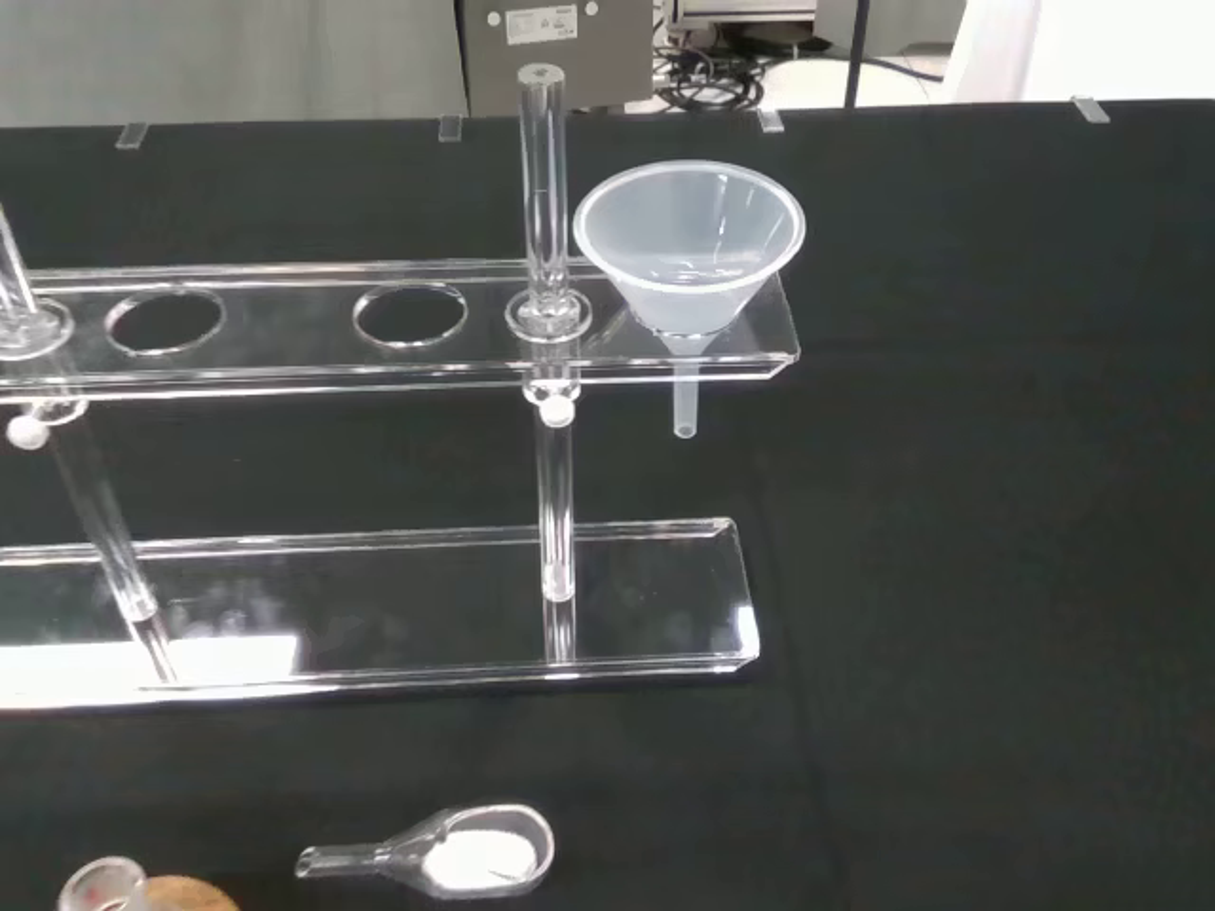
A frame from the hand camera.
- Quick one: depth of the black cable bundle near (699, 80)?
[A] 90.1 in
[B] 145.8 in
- [A]
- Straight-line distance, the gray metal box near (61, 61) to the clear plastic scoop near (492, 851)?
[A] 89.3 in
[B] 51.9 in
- [B]
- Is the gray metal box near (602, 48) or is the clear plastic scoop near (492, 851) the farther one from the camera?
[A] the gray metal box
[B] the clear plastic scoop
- [A]
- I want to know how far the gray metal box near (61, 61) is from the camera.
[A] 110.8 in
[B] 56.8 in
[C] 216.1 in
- [B]
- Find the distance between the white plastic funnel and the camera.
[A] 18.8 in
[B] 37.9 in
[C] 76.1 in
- [A]
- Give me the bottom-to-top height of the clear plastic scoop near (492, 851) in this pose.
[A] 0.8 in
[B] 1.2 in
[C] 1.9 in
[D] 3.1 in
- [A]
